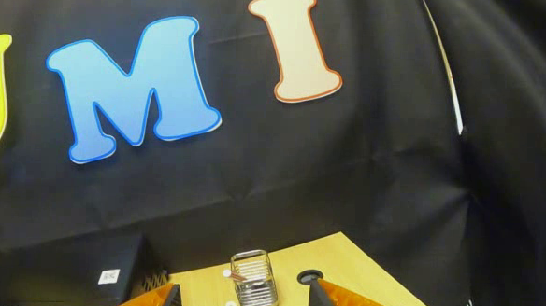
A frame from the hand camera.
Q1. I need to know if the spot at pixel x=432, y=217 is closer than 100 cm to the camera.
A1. yes

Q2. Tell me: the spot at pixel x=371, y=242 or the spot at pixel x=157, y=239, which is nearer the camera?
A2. the spot at pixel x=157, y=239

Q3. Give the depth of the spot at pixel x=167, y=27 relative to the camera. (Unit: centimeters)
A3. 55.0 cm

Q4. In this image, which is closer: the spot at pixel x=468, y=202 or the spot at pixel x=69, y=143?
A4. the spot at pixel x=69, y=143

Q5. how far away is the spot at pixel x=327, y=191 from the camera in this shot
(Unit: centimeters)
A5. 71.5 cm

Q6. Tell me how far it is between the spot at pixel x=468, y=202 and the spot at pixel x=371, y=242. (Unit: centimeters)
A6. 31.3 cm

